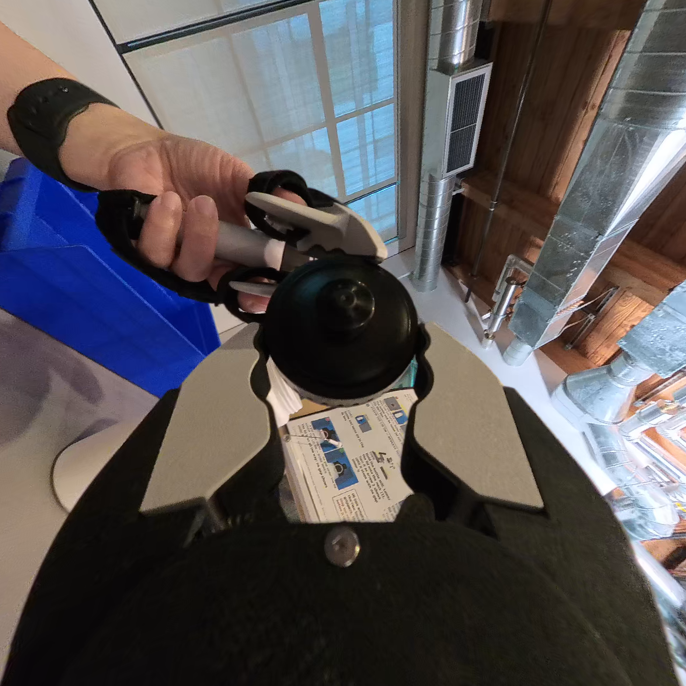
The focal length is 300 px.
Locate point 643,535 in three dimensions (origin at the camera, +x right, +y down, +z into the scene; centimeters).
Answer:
(218.3, 139.6, 215.6)

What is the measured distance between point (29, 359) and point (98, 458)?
0.12m

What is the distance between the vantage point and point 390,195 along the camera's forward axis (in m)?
3.48

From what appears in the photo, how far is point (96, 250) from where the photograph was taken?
0.43 metres

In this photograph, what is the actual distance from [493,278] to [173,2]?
3.64m

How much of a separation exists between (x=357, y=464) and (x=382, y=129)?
3.36 metres

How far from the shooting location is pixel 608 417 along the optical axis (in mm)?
2287

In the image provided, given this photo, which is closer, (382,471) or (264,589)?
(264,589)

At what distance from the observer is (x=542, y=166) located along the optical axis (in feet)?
8.18

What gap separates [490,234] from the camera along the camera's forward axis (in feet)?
10.96

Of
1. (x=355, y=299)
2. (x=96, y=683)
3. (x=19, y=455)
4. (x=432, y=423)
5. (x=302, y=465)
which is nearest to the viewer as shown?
(x=96, y=683)

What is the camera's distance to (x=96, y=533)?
56mm

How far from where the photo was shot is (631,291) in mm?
2035

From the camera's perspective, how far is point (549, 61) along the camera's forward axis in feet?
6.88

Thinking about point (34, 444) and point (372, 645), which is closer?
point (372, 645)

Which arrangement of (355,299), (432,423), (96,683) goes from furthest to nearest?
(355,299) > (432,423) > (96,683)

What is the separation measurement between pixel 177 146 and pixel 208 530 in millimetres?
216

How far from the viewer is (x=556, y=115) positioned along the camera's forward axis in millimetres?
2223

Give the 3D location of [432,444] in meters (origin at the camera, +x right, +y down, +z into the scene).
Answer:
(0.022, 0.025, 0.073)

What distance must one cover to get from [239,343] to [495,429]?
0.288 ft

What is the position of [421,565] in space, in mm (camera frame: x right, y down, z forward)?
(13, 36, 48)

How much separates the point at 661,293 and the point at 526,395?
1.29 metres
